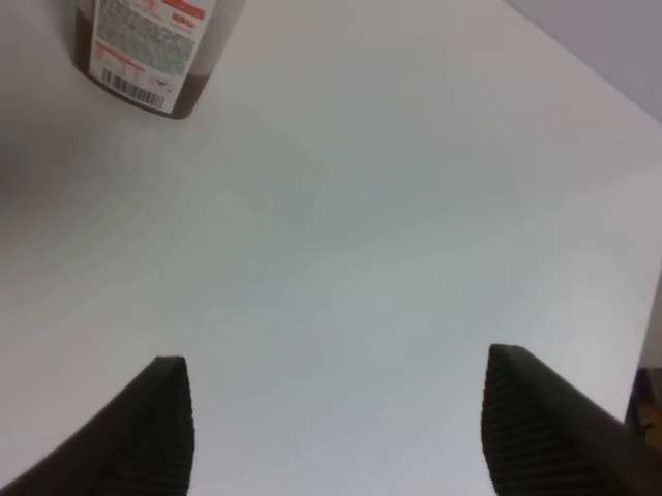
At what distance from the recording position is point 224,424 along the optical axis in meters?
0.306

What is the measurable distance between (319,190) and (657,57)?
0.830 ft

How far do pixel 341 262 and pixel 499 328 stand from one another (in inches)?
4.36

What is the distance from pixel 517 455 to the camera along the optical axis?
4.11 inches

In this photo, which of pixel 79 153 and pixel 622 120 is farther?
pixel 622 120

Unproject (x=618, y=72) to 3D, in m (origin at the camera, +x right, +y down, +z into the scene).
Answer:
(0.205, -0.127, 0.447)

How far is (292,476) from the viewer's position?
314 mm

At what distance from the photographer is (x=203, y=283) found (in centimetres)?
31.7

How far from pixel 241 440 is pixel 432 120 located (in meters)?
0.226

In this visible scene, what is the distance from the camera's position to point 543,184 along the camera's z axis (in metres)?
0.424

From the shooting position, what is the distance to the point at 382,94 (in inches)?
15.20

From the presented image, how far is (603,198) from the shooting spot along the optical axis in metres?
0.443

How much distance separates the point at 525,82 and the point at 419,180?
4.75 inches

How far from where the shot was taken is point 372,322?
351mm

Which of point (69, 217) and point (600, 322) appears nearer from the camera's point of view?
point (69, 217)

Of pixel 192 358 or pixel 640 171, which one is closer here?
pixel 192 358

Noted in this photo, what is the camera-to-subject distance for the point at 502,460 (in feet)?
0.364

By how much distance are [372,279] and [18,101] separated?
0.664 ft

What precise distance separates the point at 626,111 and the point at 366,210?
23.9 cm

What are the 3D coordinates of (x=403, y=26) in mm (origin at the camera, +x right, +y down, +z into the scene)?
(48, -145, 403)

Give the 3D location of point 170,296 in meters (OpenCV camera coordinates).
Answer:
(-0.078, 0.022, 0.309)
